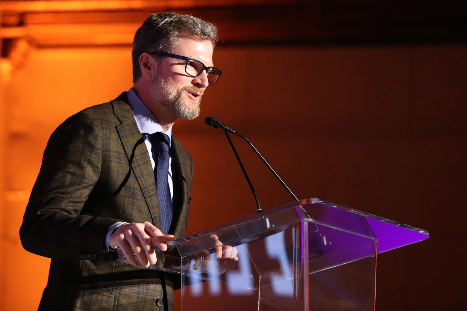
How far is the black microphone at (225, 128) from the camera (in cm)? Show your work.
Edge pixels: (205, 119), (298, 200)
True span across the line of sight ≈ 27.0 cm
Span in the image = √((298 − 205)² + (200 − 119)²) = 123 px
Focal length ≈ 2810 px
Depth = focal length × true span ÷ span in the image = 2810 × 27.0 ÷ 123 = 616.8 cm
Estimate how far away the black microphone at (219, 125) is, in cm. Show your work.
Edge pixels: (207, 116), (262, 211)
True span across the line of sight ≈ 23.7 cm
Span in the image = √((262 − 207)² + (211 − 116)²) = 110 px
Depth = focal length × true span ÷ span in the image = 2810 × 23.7 ÷ 110 = 605.4 cm
